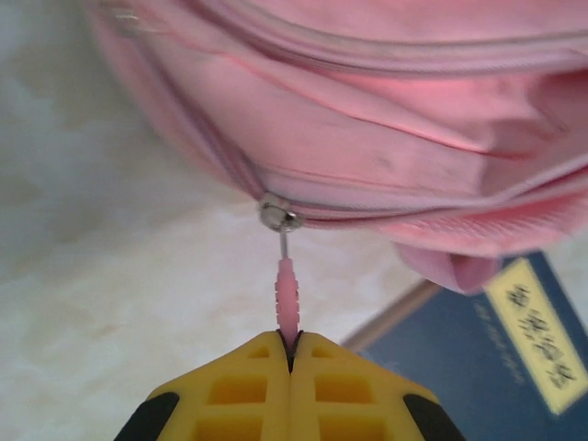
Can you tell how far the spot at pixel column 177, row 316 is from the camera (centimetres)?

Depth: 16.8 centimetres.

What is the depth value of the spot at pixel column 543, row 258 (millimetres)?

205 millimetres or so.

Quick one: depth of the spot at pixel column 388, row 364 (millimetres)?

Close to 186 millimetres.

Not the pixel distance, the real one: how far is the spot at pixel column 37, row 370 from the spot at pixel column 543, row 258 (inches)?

About 10.3 inches apart.

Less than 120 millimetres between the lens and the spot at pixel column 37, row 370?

no

